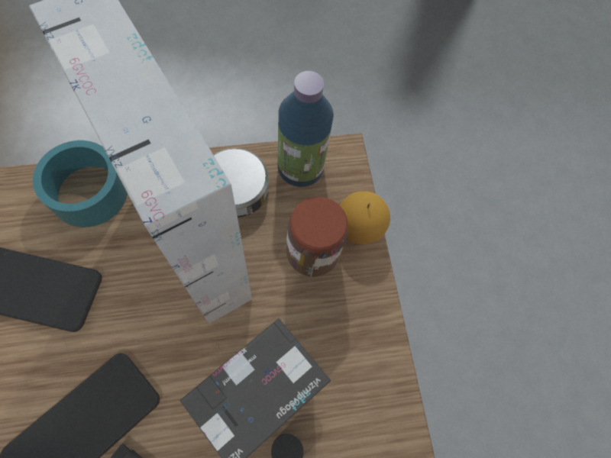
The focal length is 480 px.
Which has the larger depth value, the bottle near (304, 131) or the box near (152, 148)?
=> bottle
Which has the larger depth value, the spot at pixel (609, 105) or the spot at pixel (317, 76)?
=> spot at pixel (609, 105)
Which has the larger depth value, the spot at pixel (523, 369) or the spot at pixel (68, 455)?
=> spot at pixel (523, 369)
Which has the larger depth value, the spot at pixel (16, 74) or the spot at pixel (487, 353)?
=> spot at pixel (16, 74)
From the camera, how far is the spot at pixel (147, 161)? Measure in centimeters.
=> 29.6
